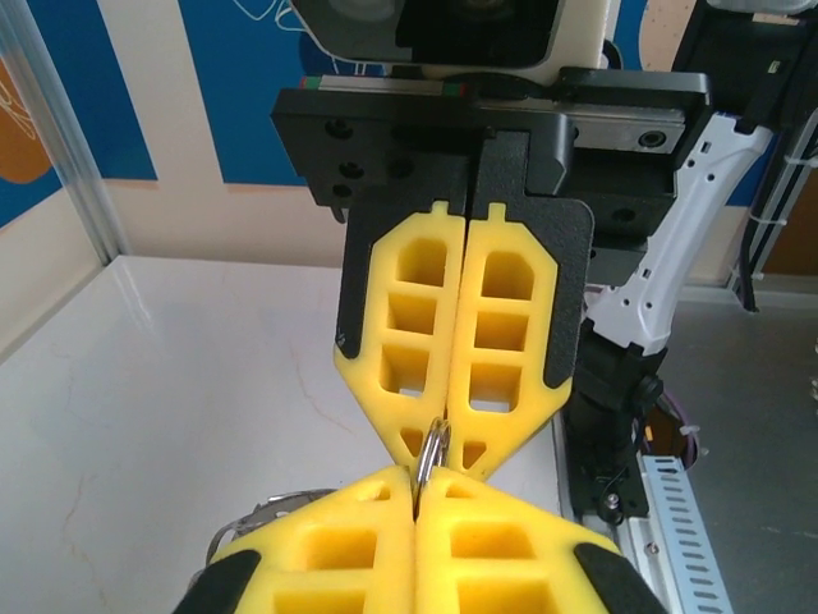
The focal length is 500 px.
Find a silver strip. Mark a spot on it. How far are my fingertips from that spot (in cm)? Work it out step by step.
Where the fingertips would meet: pixel (418, 493), depth ≈ 9.4 cm
Silver strip: pixel (27, 58), depth ≈ 68.4 cm
Forward = object depth − fingertip depth = 68.4 − 9.4 = 59.0 cm
Right of the fingertips ≈ -52.6 cm
Down from the fingertips ≈ -37.5 cm
Total distance = √(forward² + right² + down²) = √(59.0² + (-52.6)² + (-37.5)²) = 87.5 cm
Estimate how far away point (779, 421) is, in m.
0.558
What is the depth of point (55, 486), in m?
0.510
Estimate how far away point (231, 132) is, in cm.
73.2
